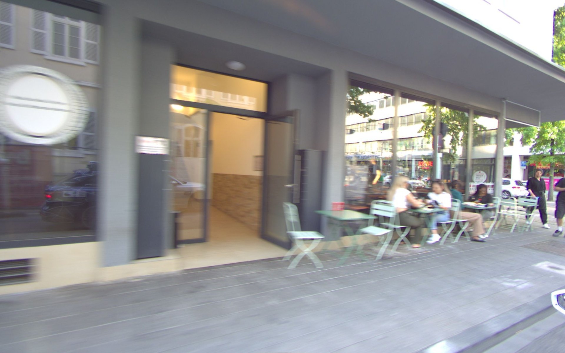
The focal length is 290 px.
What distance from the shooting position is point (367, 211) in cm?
546

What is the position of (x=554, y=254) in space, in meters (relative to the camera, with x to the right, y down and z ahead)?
(5.15, 1.39, 5.54)

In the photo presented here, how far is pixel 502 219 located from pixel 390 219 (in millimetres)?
6574

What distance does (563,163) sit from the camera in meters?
23.0

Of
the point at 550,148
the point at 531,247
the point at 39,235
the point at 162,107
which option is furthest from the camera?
the point at 550,148

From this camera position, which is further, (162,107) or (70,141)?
(162,107)

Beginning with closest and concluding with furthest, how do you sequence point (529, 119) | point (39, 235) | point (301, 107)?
point (301, 107)
point (39, 235)
point (529, 119)

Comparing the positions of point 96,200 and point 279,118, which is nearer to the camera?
point 96,200

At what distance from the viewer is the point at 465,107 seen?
7498mm

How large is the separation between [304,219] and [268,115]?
2205 mm

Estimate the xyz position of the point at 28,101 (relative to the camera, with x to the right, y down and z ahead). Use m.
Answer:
(-2.71, -0.79, 3.07)

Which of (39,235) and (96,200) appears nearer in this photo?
(96,200)

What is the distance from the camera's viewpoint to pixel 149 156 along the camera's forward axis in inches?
149

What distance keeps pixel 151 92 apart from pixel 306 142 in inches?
108

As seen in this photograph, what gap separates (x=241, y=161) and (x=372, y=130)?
41506mm

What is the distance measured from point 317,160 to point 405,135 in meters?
39.4

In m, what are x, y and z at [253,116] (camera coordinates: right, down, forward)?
(-0.62, -1.21, 5.83)

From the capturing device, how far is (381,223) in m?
5.58

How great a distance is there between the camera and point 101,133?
3389 mm

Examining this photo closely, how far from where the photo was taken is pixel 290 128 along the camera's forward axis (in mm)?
4961

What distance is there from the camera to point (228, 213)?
786 cm

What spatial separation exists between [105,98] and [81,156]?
0.72 metres

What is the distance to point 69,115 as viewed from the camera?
10.8 feet
